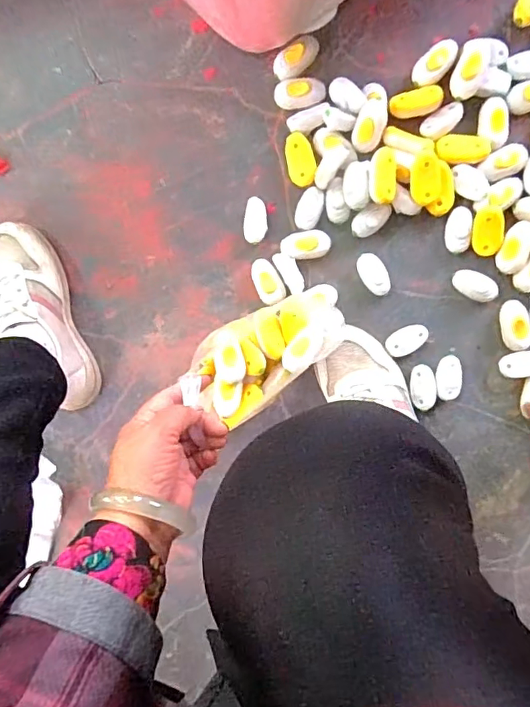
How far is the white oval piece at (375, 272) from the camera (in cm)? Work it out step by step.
Endpoints: (363, 253), (384, 296)
True size ~ 5.8 cm
Size in pixels = sqrt((384 - 363)**2 + (296 - 253)**2) = 48 px
Focal length ~ 500 px
Distance = focal length * true size / size in pixels = 500 * 5.8 / 48 = 60.4 cm
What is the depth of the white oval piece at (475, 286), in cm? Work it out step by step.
Endpoints: (453, 275), (497, 297)
True size ~ 5.9 cm
Size in pixels = sqrt((497 - 453)**2 + (297 - 275)**2) = 49 px
Distance = focal length * true size / size in pixels = 500 * 5.9 / 49 = 60.2 cm
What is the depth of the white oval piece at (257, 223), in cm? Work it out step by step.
Endpoints: (255, 196), (255, 244)
True size ~ 6.0 cm
Size in pixels = 244 - 196 = 48 px
Distance = focal length * true size / size in pixels = 500 * 6.0 / 48 = 62.5 cm
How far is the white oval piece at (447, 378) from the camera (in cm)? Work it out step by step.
Endpoints: (449, 355), (449, 401)
True size ~ 5.7 cm
Size in pixels = 401 - 355 = 46 px
Distance = focal length * true size / size in pixels = 500 * 5.7 / 46 = 62.0 cm
